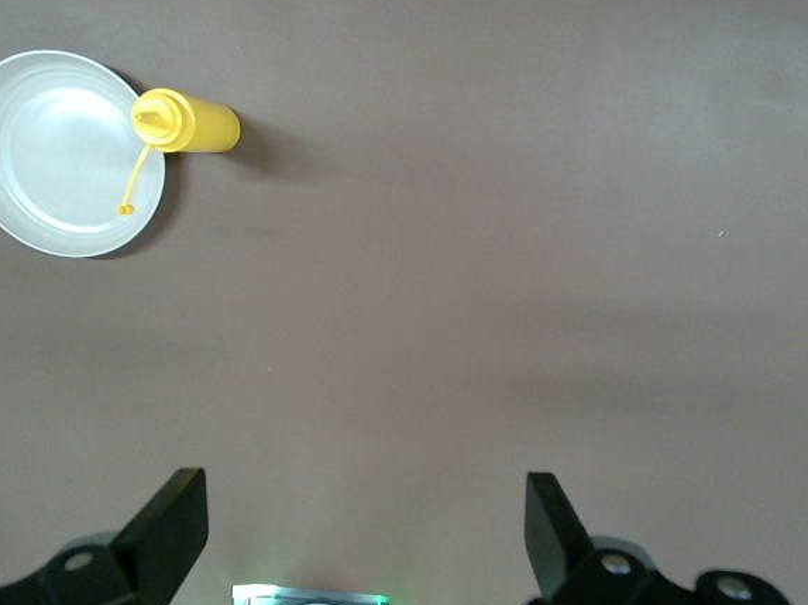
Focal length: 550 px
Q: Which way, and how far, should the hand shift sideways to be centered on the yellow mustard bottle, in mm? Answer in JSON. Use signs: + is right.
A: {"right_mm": -153}
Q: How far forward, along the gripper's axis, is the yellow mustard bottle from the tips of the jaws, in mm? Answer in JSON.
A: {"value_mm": 281}
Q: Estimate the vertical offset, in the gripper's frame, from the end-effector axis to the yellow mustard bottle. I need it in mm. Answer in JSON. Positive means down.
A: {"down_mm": -157}
